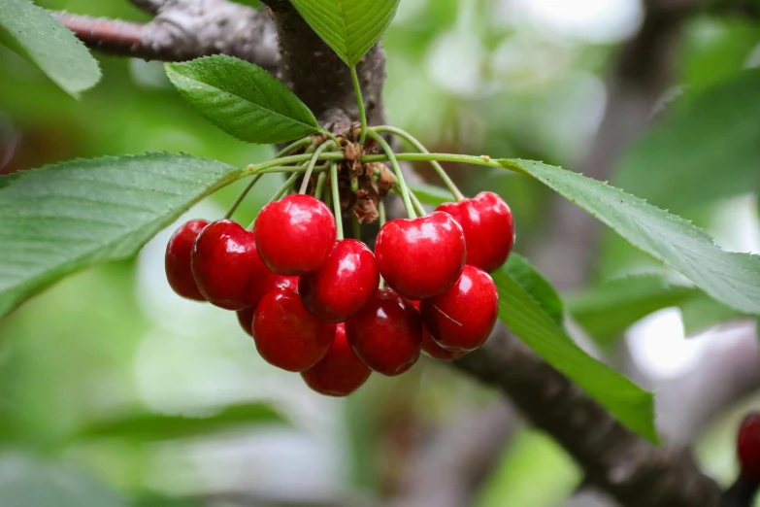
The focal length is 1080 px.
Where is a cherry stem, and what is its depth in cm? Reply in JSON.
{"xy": [424, 151], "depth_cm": 27.8}
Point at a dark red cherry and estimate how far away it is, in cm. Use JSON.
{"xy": [420, 254], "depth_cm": 24.8}
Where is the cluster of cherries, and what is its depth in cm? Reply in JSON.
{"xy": [343, 283], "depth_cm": 25.2}
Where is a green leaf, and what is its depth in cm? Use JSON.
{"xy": [181, 424], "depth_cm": 50.0}
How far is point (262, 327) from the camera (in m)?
0.262
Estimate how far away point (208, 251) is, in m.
0.263
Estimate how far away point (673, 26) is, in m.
0.617
